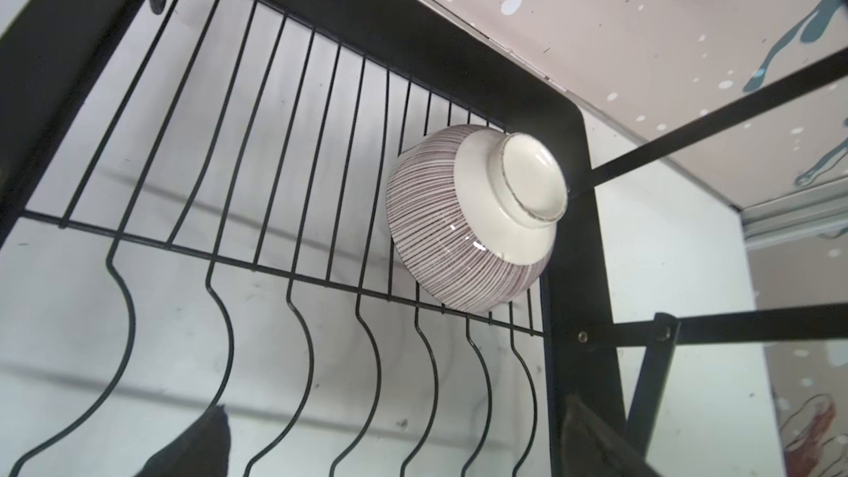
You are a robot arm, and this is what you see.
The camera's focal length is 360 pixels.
Question: would 0.092 m of forward travel leave the gripper short of the dish rack @ column 359, row 12
Answer: yes

Question: would 0.048 m of forward travel leave the gripper short of the upturned pink-lined bowl @ column 470, row 221
Answer: yes

Question: Which way is the upturned pink-lined bowl @ column 470, row 221, left or right of the gripper jaws?
Answer: right

Question: How far sideways must you move the gripper to be aligned with the dish rack @ column 359, row 12, in m?
Answer: left 0.024

